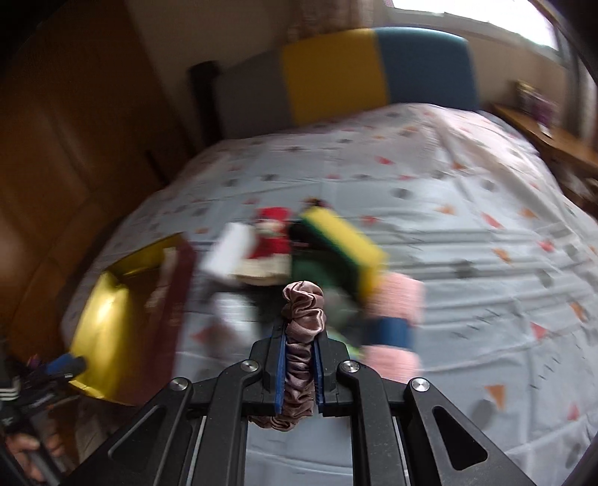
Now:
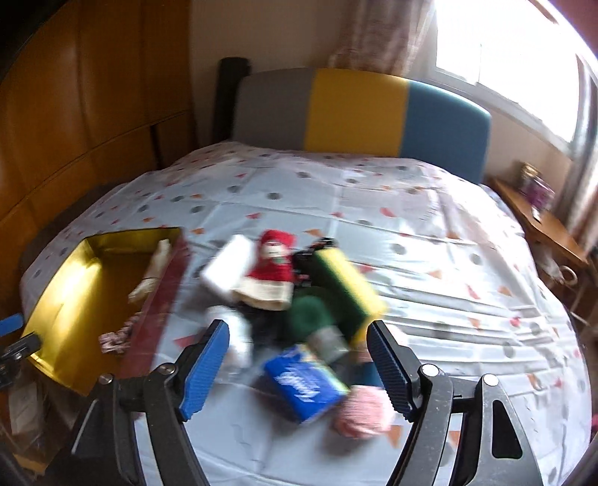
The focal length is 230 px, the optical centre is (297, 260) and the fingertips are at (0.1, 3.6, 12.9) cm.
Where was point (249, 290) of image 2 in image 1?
[248, 271]
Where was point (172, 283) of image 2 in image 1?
[182, 284]
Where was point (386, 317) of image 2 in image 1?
[395, 266]
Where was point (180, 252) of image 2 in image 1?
[185, 255]
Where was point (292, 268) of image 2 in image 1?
[289, 239]
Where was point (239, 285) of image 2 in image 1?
[240, 268]
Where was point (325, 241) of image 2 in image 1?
[313, 204]
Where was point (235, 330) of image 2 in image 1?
[235, 312]
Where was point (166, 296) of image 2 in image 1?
[178, 297]
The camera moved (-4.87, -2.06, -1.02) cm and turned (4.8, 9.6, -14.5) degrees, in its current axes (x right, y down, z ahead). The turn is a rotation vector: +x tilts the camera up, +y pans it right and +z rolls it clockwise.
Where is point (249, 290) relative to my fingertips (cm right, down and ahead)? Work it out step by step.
In image 1: (248, 271)
Lens distortion: small
Corrected for the turn = (248, 271) rotated by (-4.8, -9.6, 14.5) degrees = (202, 273)
Disparity in x = 202 - 249 = -47 px
Pixels from centre = 202 - 297 = -95 px
Depth = (focal length × move right - pixels from centre × move ahead) / disparity = (230 × (-4.87) - (-95) × (-1.02)) / (-47) = (-1120.1 - 96.9) / (-47) = -1217 / (-47) = 25.9 cm
Right of the camera = (x - centre x) × depth / focal length = (249 - 297) × 25.9 / 230 = -5.4 cm
Down from the camera = (y - centre y) × depth / focal length = (290 - 260) × 25.9 / 230 = 3.4 cm
Offset = (right, down, depth) - fingertips = (-5.4, 3.4, 25.9) - (0.1, 3.6, 12.9) = (-5.5, -0.2, 13.0) cm
Between the fingers? no
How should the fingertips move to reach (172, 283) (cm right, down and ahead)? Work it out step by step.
In image 1: (182, 284)
Lens distortion: large, but it has little effect on this depth
Corrected for the turn = (182, 284) rotated by (-4.8, -9.6, 14.5) degrees = (123, 269)
Disparity in x = 123 - 172 = -49 px
Pixels from centre = 123 - 297 = -174 px
Depth = (focal length × move right - pixels from centre × move ahead) / disparity = (230 × (-4.87) - (-174) × (-1.02)) / (-49) = (-1120.1 - 177.48) / (-49) = -1297.58 / (-49) = 26.5 cm
Right of the camera ≈ -16.1 cm
Down from the camera ≈ 2.9 cm
Offset = (right, down, depth) - fingertips = (-16.1, 2.9, 26.5) - (0.1, 3.6, 12.9) = (-16.2, -0.7, 13.6) cm
Between the fingers? no
